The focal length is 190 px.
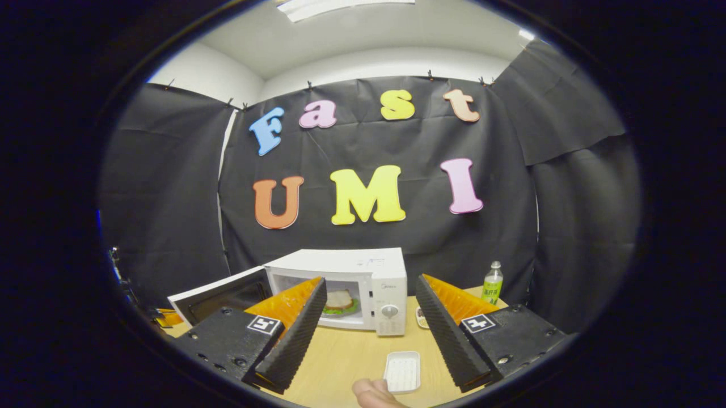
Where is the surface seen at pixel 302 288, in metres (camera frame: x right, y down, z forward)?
(-0.049, 0.070, 0.119)

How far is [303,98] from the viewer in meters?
0.923

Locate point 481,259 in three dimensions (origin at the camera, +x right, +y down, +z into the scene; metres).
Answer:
(0.559, 0.284, 0.708)

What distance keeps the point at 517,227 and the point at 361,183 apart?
2.754ft

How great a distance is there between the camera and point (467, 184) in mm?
753

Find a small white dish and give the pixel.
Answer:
[401, 372]

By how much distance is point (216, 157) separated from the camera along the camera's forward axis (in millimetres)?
806

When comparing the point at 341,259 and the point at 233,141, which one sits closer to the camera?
the point at 341,259

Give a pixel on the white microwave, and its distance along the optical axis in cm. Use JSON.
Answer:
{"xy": [372, 266], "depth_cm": 45.7}

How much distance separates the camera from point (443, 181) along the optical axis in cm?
78.5

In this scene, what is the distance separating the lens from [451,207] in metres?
0.762

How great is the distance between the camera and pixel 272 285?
45.5cm

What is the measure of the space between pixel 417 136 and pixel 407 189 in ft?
1.084

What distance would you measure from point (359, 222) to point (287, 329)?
2.555ft

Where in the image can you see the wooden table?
(346,354)

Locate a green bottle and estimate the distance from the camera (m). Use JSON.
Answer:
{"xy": [492, 281], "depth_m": 0.398}

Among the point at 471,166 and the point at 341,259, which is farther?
the point at 471,166

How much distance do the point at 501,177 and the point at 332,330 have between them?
1.033 metres

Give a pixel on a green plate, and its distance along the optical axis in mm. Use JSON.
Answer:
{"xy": [347, 311], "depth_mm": 491}

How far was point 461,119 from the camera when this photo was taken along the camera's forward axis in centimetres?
77.3

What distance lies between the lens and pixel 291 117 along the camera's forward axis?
90.9cm

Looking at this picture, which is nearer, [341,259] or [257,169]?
[341,259]
